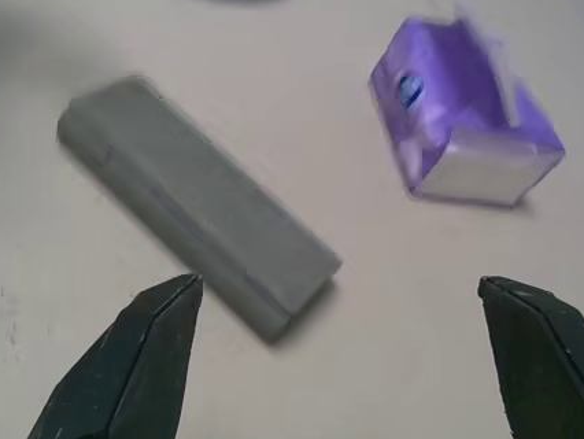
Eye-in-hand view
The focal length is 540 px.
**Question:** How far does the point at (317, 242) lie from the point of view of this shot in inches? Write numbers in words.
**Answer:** eleven inches

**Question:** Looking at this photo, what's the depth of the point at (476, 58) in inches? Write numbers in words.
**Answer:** fourteen inches

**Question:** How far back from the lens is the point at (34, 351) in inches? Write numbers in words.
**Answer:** eight inches

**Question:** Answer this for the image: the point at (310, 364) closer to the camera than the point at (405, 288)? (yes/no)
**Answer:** yes

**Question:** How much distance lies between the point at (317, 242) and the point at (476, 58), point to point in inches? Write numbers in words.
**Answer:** seven inches

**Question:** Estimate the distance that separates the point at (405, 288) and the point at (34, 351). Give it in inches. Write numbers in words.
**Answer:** eight inches

